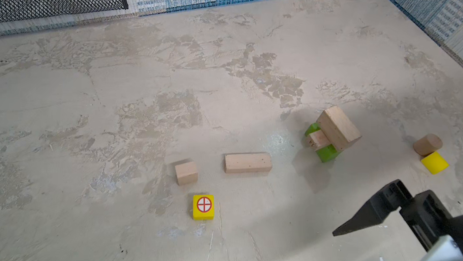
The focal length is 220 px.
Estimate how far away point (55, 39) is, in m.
0.447
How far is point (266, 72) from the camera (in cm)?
47.3
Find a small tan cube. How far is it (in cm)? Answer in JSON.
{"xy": [186, 169], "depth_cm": 32.0}
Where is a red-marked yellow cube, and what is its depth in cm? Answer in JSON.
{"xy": [203, 211], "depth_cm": 30.7}
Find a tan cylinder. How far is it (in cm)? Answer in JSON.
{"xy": [430, 143], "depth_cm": 40.1}
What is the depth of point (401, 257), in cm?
33.1
